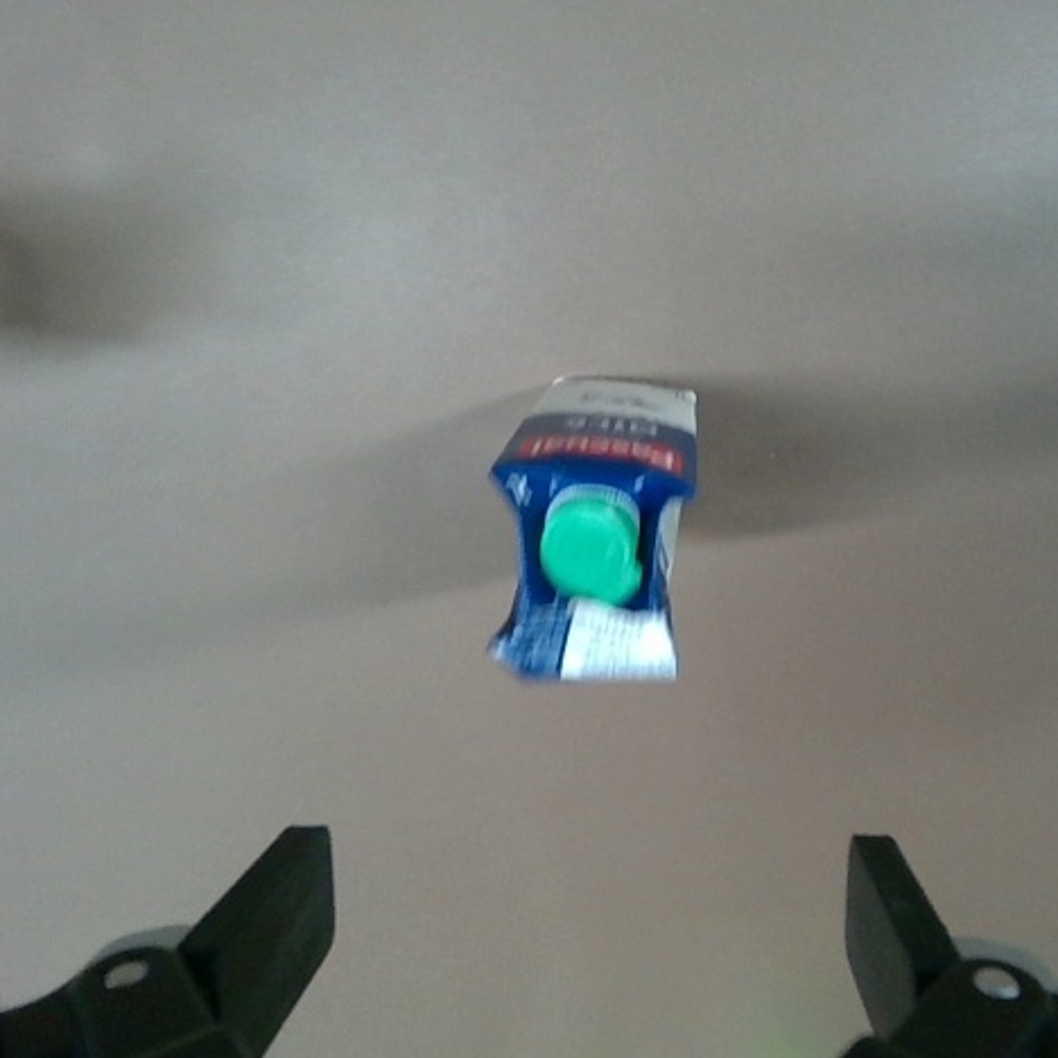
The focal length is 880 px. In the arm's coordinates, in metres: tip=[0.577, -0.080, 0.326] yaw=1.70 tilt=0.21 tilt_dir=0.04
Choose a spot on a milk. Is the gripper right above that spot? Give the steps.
Milk: at (588, 559)
Where the gripper would land: (621, 628)
Gap right in the picture: about -0.009 m
Gap up in the picture: about 0.024 m
Picture right, in the arm's axes = (cos(yaw), sin(yaw)) = (cos(1.70), sin(1.70)) = (-0.129, 0.992)
Picture up, in the arm's axes = (-sin(yaw), cos(yaw)) = (-0.992, -0.129)
Move = gap right * picture right + gap up * picture up = -0.009 * (-0.129, 0.992) + 0.024 * (-0.992, -0.129) = (-0.023, -0.012) m
Target = tip + move = (0.577, -0.080) + (-0.023, -0.012) = (0.554, -0.092) m
Length of the move = sqrt((-0.023)^2 + (-0.012)^2) = 0.026 m
Lined up (within 0.02 m)? 0.026 >= 0.02, so no
